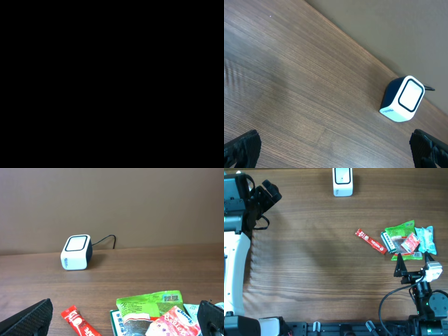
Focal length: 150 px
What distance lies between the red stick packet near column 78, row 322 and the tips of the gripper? ~9.8 inches.
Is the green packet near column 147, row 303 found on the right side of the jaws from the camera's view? Yes.
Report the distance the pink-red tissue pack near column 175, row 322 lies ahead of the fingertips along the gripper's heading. ~3.8 inches.
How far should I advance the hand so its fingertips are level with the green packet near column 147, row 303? ~5.9 inches.
